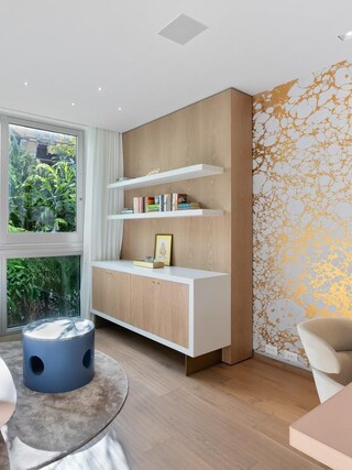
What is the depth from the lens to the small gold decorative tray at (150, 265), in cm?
350.7
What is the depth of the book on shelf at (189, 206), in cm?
326.2
